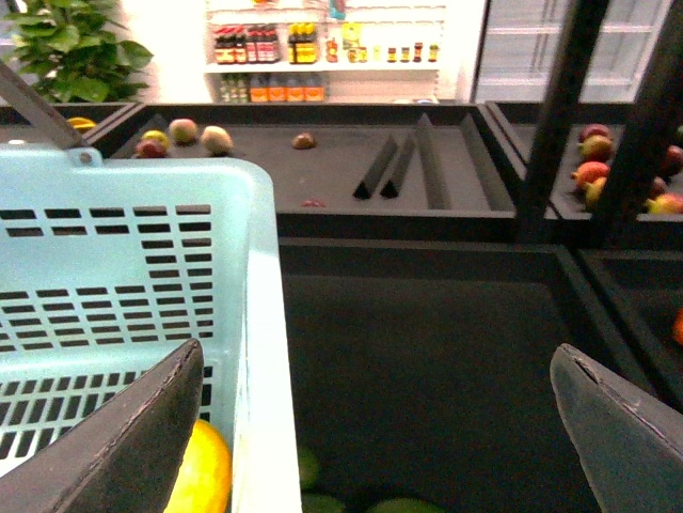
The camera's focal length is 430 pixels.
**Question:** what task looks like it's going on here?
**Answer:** picking or sorting produce

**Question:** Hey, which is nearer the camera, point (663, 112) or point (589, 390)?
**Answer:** point (589, 390)

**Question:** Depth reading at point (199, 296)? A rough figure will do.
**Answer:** 0.37 m

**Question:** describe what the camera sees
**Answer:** A gripper's two fingers are in front of a black store-style display with fruit in some bins, a pale mint slotted basket holding a round orange item on the left, and shelves of bottles in the background.

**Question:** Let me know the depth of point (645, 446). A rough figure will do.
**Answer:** 0.07 m

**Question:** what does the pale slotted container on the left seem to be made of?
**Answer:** plastic

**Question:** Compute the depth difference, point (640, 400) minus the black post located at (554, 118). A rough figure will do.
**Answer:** -0.61 m

